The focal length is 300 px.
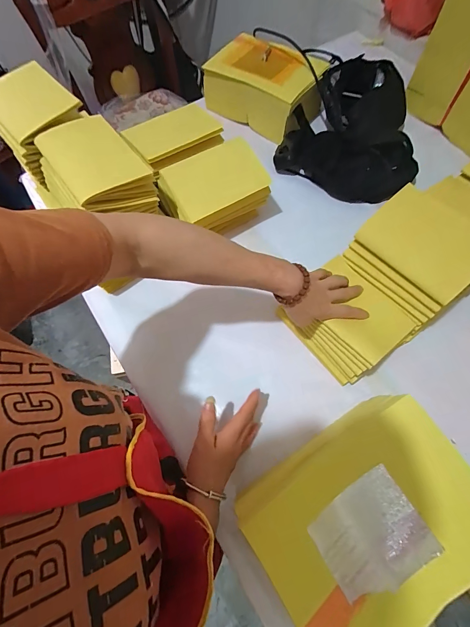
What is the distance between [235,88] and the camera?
70.4 cm

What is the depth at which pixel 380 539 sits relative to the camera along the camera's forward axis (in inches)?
11.78

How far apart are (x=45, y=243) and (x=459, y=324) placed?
587mm

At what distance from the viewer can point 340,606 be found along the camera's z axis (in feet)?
0.867

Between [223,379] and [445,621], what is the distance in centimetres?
133.2

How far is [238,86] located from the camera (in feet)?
2.291

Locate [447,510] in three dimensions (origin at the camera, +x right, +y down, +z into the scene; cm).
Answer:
(20.6, 19.1, 29.5)

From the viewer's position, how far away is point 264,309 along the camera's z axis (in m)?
0.502

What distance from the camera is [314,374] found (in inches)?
18.93

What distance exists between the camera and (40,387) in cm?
18.6

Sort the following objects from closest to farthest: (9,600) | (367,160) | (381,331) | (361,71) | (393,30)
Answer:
(9,600) < (381,331) < (367,160) < (361,71) < (393,30)

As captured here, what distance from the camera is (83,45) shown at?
1043mm

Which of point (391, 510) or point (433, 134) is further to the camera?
point (433, 134)

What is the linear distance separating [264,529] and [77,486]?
0.192 m

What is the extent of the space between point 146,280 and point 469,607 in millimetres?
1524

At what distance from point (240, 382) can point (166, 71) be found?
4.625 feet

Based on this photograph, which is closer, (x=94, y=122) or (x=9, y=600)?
(x=9, y=600)

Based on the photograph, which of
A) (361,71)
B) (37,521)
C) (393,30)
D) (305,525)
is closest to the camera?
(37,521)

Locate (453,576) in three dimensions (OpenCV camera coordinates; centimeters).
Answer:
(20.6, 24.8, 28.7)

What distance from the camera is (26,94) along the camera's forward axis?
51.2 cm

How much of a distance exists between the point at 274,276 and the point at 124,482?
0.826 ft

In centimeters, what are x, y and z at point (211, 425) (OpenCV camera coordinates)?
(-2.8, 13.7, 37.3)
